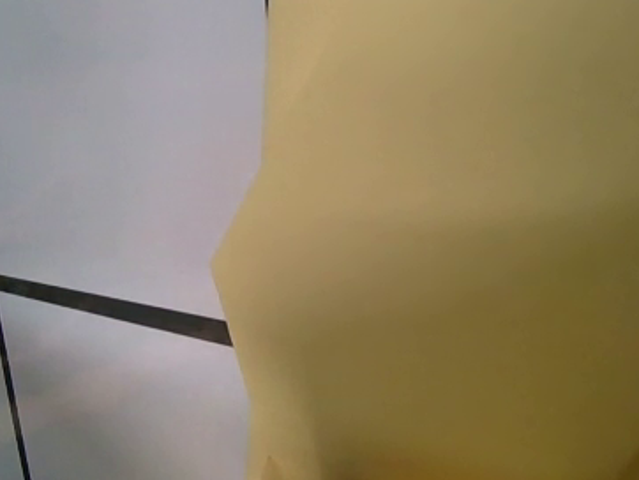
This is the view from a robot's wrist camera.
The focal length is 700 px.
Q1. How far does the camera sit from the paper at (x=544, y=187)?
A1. Approx. 66 mm.

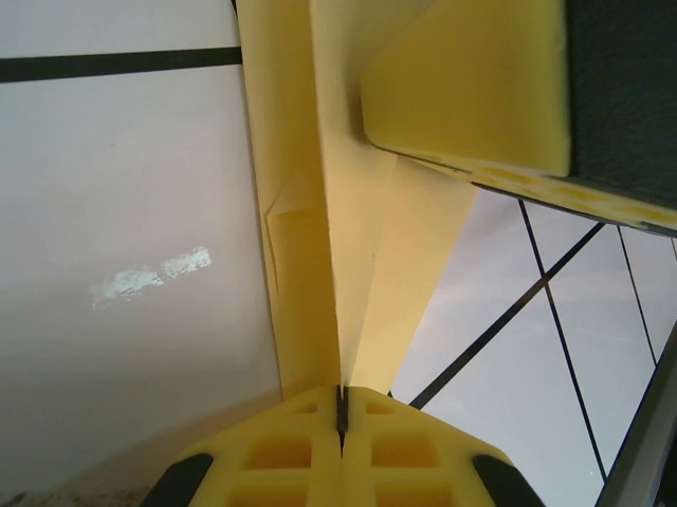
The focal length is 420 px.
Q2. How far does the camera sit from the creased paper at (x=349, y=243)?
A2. Approx. 94 mm.

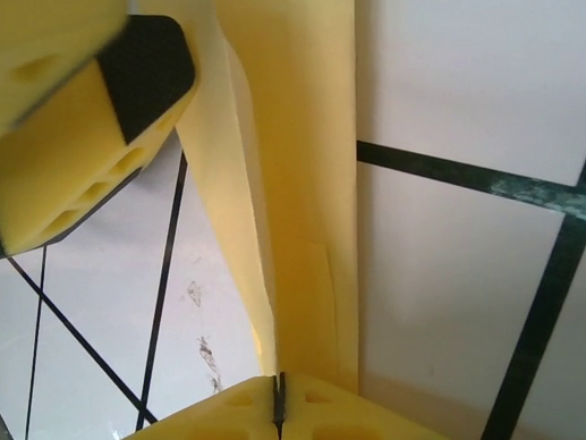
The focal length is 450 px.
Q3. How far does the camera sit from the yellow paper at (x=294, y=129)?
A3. Approx. 97 mm.

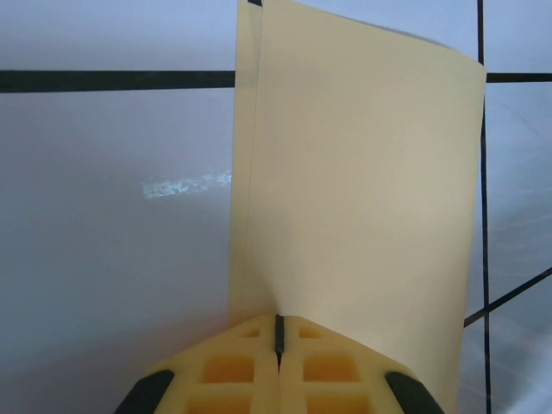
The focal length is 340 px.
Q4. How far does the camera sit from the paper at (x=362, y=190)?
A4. Approx. 105 mm.

